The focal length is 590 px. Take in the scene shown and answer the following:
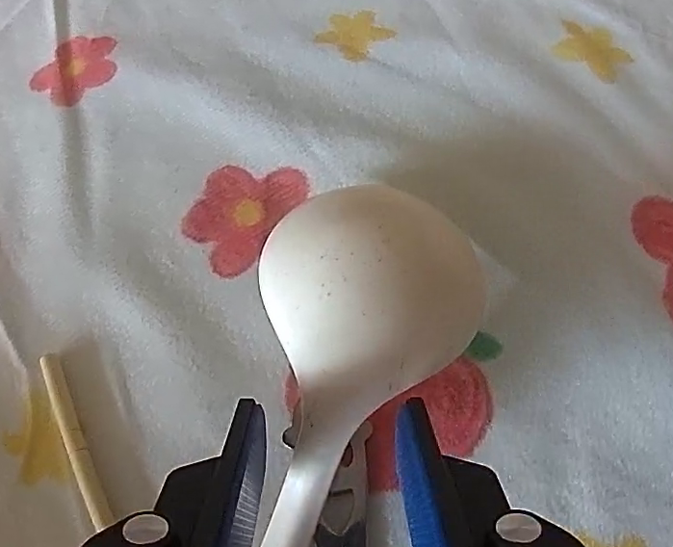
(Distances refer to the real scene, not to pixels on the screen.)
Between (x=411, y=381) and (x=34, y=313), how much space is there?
0.338 feet

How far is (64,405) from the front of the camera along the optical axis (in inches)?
5.36

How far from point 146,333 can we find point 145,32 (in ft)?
0.37

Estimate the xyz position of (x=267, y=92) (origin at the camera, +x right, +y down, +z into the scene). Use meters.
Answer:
(-0.021, -0.056, 0.177)

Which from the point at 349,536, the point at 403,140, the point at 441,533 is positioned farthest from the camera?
the point at 403,140

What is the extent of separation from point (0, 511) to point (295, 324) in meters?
0.09

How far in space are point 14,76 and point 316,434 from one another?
170 mm

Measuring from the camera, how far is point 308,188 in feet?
0.53

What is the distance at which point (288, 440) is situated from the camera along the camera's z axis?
0.13 m

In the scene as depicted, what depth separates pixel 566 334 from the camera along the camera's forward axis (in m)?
0.14

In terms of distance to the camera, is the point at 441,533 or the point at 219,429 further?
the point at 219,429

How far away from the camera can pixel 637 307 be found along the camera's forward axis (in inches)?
5.66

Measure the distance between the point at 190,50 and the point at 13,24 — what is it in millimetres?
88

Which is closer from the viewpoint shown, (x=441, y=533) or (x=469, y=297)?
(x=441, y=533)

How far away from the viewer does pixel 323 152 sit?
0.546ft

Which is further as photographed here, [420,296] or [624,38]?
[624,38]

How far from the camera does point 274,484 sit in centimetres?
13.0

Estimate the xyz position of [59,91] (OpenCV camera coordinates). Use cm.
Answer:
(-9.6, -6.3, 18.3)

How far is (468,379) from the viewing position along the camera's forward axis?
13.8 cm

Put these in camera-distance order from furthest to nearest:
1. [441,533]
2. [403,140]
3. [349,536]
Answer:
1. [403,140]
2. [349,536]
3. [441,533]

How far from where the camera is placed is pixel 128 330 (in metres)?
0.15

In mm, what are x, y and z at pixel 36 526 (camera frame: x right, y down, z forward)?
(-75, 63, 125)

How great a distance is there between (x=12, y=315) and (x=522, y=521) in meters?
0.14
